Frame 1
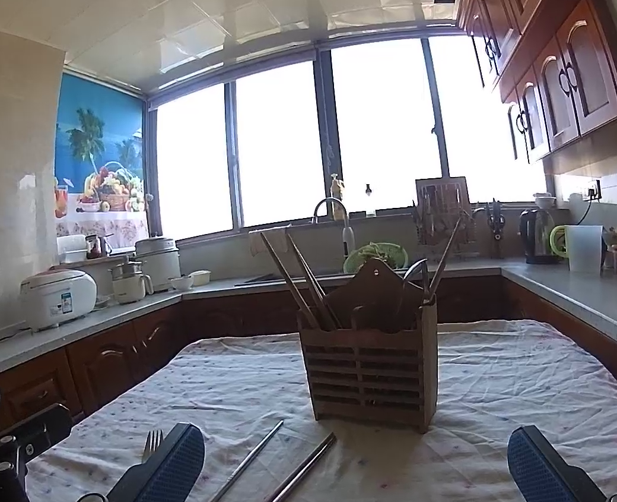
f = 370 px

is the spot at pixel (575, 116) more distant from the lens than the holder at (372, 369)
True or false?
True
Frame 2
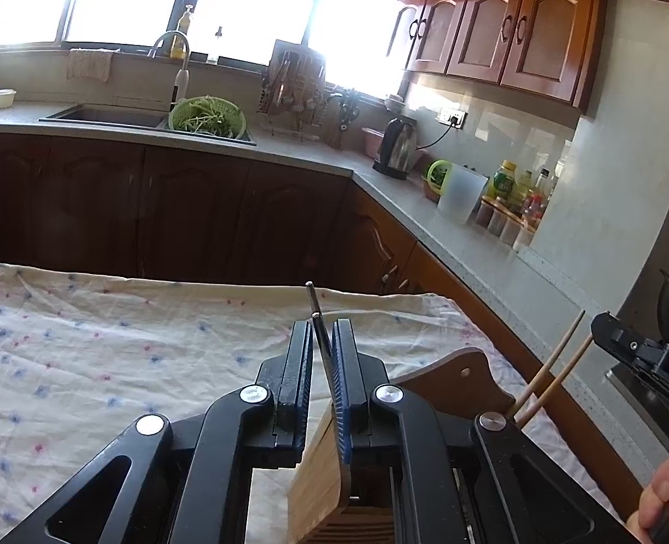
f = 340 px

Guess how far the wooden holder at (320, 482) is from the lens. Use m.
0.17
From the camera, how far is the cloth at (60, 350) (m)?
0.26
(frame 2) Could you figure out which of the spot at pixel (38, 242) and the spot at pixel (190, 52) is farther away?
spot at pixel (190, 52)
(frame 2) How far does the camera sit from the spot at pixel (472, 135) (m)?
1.35
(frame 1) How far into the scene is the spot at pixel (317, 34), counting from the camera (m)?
2.15
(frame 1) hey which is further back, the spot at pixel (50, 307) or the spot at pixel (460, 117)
spot at pixel (460, 117)
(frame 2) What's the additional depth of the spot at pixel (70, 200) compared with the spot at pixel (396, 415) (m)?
0.79
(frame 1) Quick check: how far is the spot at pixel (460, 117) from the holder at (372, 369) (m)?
2.07
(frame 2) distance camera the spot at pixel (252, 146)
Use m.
1.07
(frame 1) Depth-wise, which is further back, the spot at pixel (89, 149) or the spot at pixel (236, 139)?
spot at pixel (236, 139)
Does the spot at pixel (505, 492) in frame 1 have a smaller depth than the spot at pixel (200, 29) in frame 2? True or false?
True
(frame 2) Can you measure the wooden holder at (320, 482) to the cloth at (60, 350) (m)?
0.30
